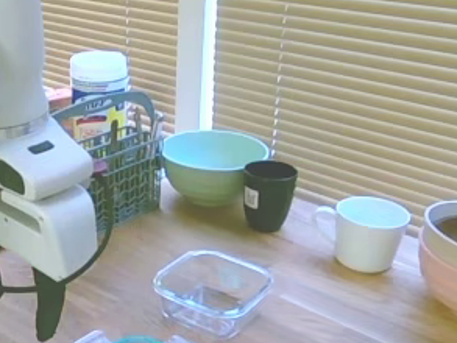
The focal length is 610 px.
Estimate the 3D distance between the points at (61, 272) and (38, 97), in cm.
13.8
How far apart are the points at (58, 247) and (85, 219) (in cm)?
3.0
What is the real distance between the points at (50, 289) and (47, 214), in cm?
9.7
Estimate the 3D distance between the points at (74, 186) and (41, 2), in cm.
13.5
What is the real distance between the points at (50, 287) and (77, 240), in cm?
7.5
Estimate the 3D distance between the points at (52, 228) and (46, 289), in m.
0.088
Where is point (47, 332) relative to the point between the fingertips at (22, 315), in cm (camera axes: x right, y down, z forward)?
3.1, 1.2, -3.9
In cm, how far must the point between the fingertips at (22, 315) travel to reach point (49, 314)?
6.6
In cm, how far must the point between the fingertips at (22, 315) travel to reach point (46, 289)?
9.0
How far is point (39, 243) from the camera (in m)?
0.497
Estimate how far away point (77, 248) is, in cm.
48.0
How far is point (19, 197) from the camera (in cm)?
47.2
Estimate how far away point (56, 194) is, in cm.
45.7
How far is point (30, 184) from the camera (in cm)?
44.7
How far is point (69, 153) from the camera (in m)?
0.474
